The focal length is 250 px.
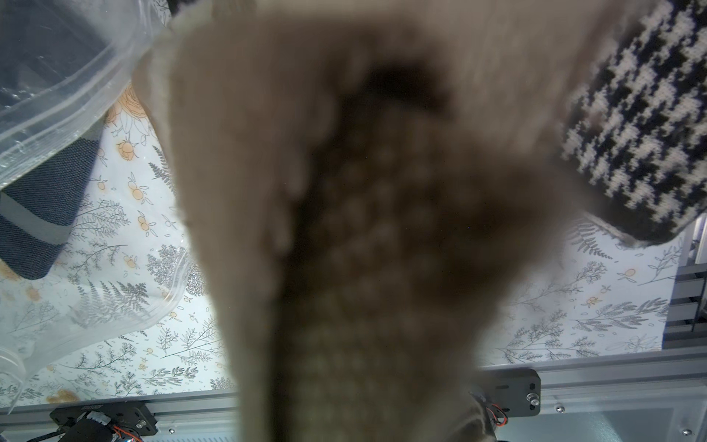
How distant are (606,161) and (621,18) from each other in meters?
0.081

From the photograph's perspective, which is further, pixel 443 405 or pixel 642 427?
pixel 642 427

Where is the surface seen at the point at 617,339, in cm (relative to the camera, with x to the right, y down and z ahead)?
(29.1, 12.1, 27.4)

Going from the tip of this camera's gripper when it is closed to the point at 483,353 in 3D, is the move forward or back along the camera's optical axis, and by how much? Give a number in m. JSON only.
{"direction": "forward", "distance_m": 0.206}

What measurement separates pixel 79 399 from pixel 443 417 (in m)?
0.663

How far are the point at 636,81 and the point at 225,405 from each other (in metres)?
0.570

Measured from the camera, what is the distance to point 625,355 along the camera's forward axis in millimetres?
281

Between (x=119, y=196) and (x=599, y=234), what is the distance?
0.503m

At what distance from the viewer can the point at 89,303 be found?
0.345 metres

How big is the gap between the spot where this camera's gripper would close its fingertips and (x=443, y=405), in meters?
0.047

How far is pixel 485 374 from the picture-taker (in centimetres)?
31.2

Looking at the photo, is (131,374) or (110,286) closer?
(110,286)

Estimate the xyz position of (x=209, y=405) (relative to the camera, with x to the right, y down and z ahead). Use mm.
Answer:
(-236, 274, 397)

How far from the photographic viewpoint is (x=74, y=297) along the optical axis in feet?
1.131

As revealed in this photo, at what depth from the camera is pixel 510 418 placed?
0.329 m

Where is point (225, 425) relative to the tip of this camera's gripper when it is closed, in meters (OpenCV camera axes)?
(-0.216, 0.260, 0.311)

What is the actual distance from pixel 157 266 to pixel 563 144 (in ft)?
1.394

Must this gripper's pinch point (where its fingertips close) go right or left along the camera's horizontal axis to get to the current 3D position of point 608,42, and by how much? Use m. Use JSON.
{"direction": "right", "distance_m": 0.149}

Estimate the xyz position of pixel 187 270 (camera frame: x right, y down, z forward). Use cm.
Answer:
(-20.9, 5.5, 30.6)

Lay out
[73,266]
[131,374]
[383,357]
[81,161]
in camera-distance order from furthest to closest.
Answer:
[131,374] → [73,266] → [81,161] → [383,357]

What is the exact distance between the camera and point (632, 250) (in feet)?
0.782

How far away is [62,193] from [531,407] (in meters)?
0.615

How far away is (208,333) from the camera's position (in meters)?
0.340

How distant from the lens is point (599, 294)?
25.8 centimetres

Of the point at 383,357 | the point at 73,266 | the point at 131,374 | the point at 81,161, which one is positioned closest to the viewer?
the point at 383,357

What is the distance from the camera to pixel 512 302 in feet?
0.889

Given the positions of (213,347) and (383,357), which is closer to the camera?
(383,357)
